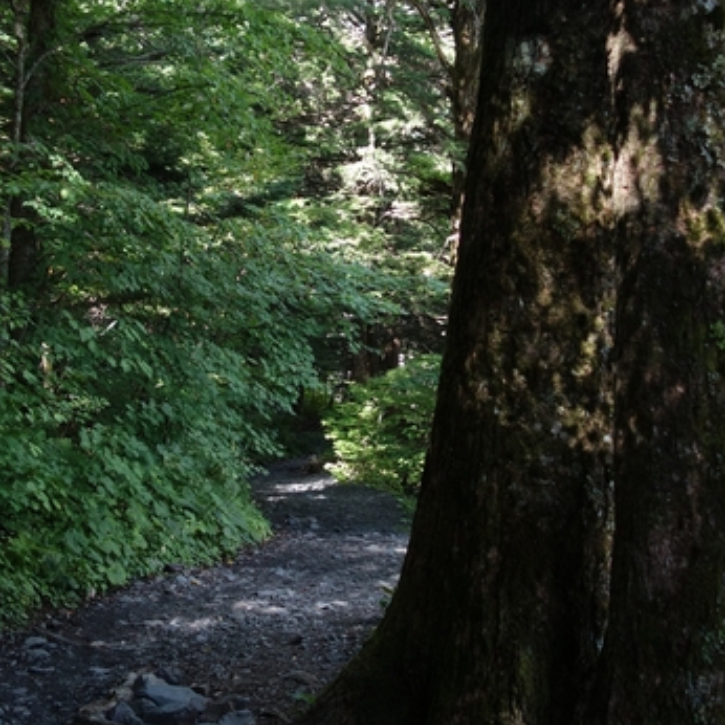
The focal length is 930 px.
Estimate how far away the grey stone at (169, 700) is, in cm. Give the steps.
Opposite edges: (132, 688), (203, 713)
True span ≈ 35.1 cm
Apparent span = √((203 - 132)² + (713 - 688)²) = 75 px
Depth = focal length · true span / apparent span = 930 · 35.1 / 75 = 435.2 cm
